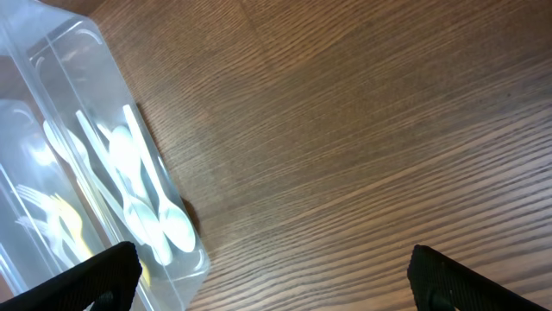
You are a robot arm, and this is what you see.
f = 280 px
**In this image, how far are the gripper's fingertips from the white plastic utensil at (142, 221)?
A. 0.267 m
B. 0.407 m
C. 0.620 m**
A

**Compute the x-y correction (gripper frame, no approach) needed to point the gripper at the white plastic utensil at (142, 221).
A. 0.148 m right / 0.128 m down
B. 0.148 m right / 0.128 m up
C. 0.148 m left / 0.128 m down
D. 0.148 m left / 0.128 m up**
C

